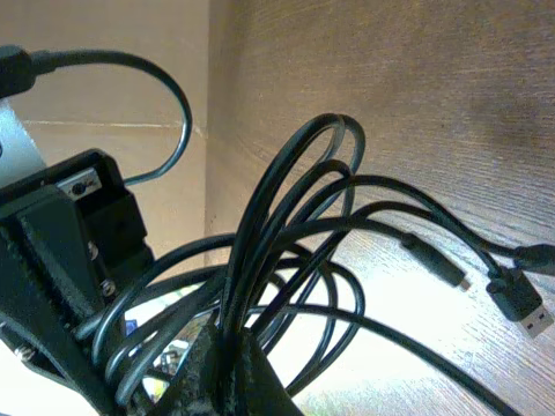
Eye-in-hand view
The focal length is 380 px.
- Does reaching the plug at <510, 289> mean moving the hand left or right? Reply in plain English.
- The side of the gripper that the plug at <510, 289> is on is the right.
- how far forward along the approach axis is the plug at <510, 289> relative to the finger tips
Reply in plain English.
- Ignoring sideways offset, the plug at <510, 289> is ahead of the fingertips along the gripper's pointing direction by 61 mm.
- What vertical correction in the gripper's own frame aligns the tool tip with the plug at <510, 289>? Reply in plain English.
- The TCP, moving up or down in the gripper frame to center on the plug at <510, 289>, needs to go 28 mm down.
